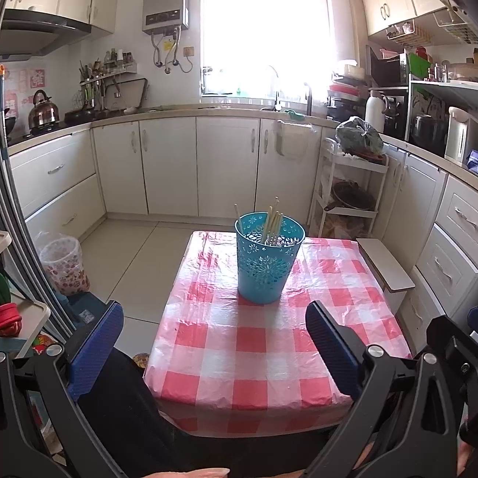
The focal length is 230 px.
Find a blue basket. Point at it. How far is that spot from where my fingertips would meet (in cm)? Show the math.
Where the fingertips would meet: pixel (212, 297), depth ≈ 13.1 cm
Blue basket: pixel (269, 259), depth ≈ 38.4 cm
Ahead = object depth - fingertip depth = 38.4 - 13.1 = 25.3 cm
Right of the fingertips ≈ 9.8 cm
Down from the fingertips ≈ 0.0 cm
Straight-line distance = √(ahead² + right² + down²) = √(25.3² + 9.8² + 0.0²) = 27.1 cm
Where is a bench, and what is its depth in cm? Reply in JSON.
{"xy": [252, 353], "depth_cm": 36.0}
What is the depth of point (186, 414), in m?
0.293
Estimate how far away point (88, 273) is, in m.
1.158
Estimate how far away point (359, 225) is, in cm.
118.1
